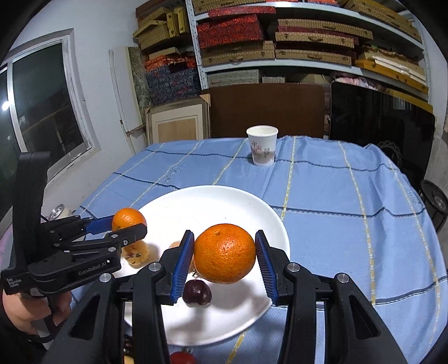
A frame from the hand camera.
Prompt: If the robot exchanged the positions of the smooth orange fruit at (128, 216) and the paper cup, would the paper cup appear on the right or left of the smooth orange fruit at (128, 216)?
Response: left

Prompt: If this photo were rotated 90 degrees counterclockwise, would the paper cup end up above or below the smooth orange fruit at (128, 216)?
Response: above

